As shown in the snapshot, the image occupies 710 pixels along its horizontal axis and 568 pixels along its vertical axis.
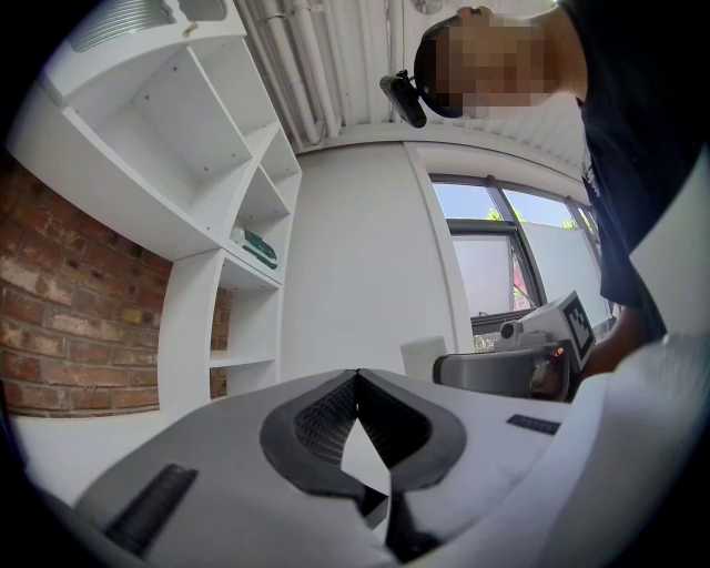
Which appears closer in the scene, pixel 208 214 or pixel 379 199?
pixel 208 214

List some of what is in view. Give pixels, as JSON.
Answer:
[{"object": "brick wall", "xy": [68, 322]}]

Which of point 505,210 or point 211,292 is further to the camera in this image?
point 505,210

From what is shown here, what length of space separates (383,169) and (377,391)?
5.213 feet

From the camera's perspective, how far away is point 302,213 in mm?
1160

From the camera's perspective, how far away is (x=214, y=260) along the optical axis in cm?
31.8

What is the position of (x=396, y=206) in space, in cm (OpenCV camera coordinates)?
(27.7, -53.7, 109.9)

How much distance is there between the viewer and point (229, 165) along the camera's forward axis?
16.25 inches

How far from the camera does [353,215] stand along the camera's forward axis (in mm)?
1100

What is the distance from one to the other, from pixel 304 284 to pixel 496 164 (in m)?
2.438

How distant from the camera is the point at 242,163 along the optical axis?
1.350 ft

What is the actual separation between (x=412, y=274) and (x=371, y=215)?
0.492m

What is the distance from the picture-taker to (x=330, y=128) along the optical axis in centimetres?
106.0

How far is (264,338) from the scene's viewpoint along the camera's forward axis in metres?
0.529

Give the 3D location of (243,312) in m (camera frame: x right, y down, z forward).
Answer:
(-0.437, 0.112, 0.569)

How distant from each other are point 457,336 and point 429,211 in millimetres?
828

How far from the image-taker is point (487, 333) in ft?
3.190
